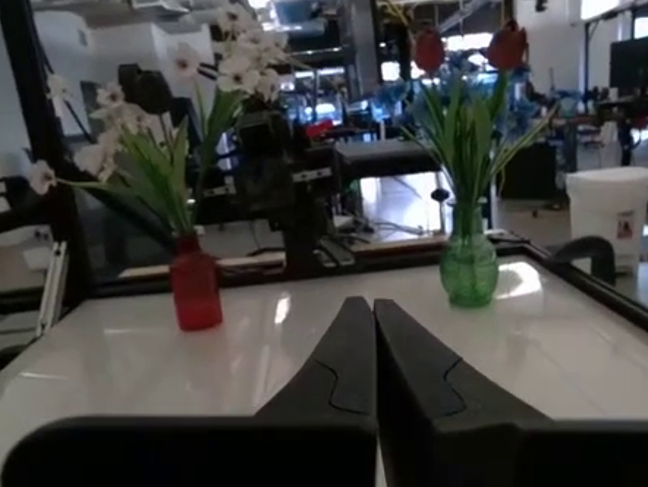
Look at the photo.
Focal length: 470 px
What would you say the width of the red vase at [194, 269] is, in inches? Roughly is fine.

Just about 2 inches.

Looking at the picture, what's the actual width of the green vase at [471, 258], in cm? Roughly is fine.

Best guess: 7 centimetres.

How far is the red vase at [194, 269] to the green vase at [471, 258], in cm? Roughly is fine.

About 35 centimetres apart.

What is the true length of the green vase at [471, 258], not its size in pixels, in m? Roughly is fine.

It measures roughly 0.13 metres.

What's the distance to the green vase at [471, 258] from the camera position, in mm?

Estimated at 593 millimetres.

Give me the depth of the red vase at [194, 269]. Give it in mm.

About 598 millimetres.

